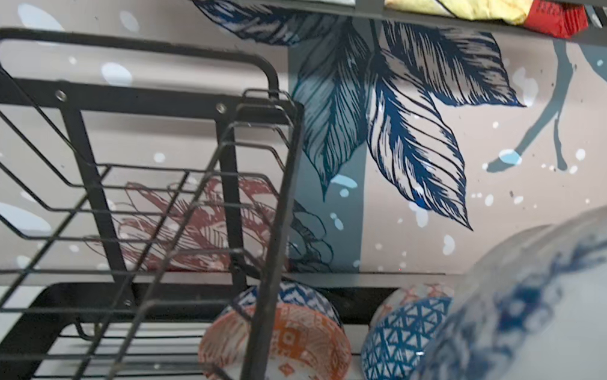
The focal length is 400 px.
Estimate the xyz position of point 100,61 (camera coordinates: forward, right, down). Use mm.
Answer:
(418, -174, -109)

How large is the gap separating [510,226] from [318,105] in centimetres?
28.5

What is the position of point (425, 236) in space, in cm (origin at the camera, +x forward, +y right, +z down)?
(49.9, 15.8, 5.6)

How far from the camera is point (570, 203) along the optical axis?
1.491 feet

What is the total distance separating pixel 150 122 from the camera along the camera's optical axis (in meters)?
0.447

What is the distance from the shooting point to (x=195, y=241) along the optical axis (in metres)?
0.519

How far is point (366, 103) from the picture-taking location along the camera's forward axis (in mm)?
415

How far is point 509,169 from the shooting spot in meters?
0.438

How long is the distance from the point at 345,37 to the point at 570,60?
234 millimetres

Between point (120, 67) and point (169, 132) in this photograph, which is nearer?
point (120, 67)

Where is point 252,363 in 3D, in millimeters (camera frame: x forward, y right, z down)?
(140, -14, 51)

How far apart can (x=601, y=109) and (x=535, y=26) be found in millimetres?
269

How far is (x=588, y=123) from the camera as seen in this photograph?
15.57 inches

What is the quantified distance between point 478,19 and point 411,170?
25.4 centimetres

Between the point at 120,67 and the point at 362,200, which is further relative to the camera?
the point at 362,200

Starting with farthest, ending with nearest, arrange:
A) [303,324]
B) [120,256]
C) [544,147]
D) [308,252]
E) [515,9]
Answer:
[308,252] > [544,147] > [120,256] > [303,324] > [515,9]

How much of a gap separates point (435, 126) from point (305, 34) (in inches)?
6.34

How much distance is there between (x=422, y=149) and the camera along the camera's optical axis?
436 mm

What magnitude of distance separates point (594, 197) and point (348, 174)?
316 millimetres

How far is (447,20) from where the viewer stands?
8.44 inches

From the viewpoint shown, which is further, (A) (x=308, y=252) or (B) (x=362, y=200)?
(A) (x=308, y=252)

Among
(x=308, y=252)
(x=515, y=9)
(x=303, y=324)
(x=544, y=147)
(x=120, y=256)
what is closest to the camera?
(x=515, y=9)

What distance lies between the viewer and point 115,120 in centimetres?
44.9
